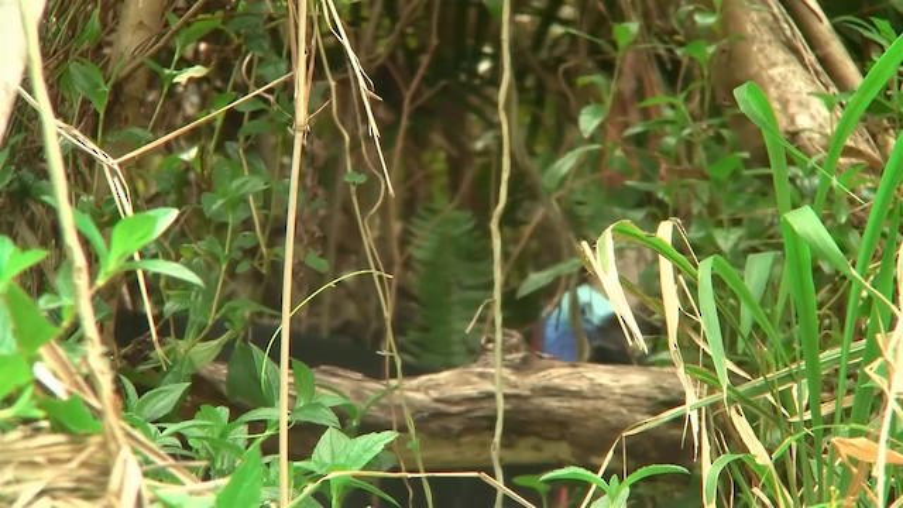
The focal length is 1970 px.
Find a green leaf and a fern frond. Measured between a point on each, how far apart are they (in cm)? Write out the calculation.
Green leaf: at (164, 270), depth ≈ 228.3 cm
Fern frond: at (446, 287), depth ≈ 458.8 cm
Difference across the image ≈ 32.7 cm
Depth difference = 458.8 - 228.3 = 230.5 cm
Straight-line distance = sqrt(difference across the image^2 + depth difference^2) = sqrt(32.7^2 + 230.5^2) = 232.8 cm
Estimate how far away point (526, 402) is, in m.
3.53
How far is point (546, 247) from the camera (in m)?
4.83
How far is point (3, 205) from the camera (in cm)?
308.3
